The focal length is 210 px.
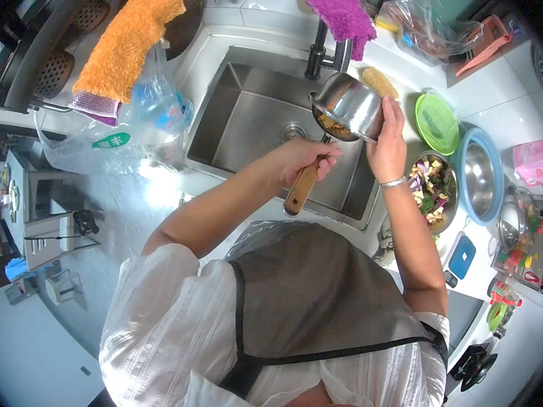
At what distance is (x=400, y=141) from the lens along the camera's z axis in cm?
30.8

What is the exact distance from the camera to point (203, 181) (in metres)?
0.590

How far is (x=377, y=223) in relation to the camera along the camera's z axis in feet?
1.871

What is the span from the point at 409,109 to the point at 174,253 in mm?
767

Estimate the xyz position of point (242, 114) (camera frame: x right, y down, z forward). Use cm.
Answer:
(-11.7, -36.8, 79.2)

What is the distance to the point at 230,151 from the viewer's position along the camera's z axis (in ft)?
2.639

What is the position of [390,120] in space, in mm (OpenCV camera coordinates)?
(198, -139, 285)

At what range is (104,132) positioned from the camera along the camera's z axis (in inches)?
12.13

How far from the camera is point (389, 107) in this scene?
0.281 m

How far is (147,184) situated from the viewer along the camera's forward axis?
150.7cm

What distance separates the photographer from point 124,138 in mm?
353

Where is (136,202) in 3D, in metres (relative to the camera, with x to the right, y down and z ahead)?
(-1.165, -0.017, 1.523)

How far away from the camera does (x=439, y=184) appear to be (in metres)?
0.473

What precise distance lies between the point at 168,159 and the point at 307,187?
412 millimetres

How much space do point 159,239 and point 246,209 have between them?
15.3cm

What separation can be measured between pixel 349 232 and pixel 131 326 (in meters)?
0.555
